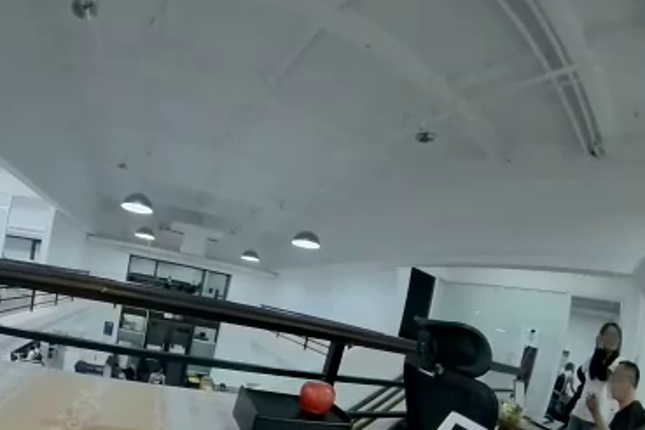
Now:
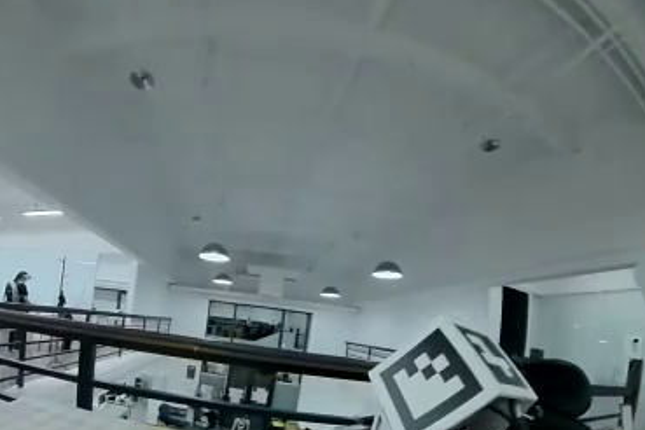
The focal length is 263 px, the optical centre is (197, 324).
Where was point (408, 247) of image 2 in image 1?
[328, 221]
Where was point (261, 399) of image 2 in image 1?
[178, 353]
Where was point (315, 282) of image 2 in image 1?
[237, 244]
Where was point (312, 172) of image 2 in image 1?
[247, 134]
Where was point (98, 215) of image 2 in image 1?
[15, 153]
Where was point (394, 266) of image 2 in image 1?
[313, 237]
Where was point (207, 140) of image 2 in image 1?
[143, 85]
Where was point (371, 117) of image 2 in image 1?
[315, 91]
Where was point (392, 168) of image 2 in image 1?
[326, 144]
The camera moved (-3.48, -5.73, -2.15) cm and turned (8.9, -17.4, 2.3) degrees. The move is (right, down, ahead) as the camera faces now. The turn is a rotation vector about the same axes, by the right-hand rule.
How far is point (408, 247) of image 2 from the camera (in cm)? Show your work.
Match in image 1: (328, 221)
Lens distortion: too large to triangulate
Depth ≈ 440.6 cm
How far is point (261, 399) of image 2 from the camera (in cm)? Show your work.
Match in image 1: (178, 353)
Lens distortion: small
With the camera's turn undone = (178, 353) rotated by (-8.9, 17.4, -2.3) degrees = (262, 396)
Shift in y = 396 - 399 = -3 px, too small to triangulate
Depth ≈ 790.9 cm
